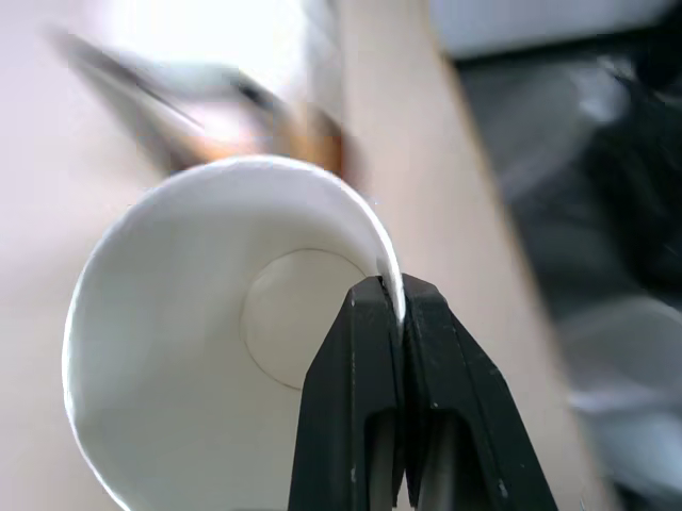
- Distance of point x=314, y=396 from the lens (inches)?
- 2.4 in.
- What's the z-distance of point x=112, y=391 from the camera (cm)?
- 9.1 cm.
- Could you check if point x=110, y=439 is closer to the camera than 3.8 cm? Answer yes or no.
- No.
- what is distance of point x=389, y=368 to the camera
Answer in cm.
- 6.3 cm.
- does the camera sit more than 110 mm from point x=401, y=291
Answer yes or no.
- No.
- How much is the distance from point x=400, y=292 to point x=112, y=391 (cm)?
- 6.6 cm.
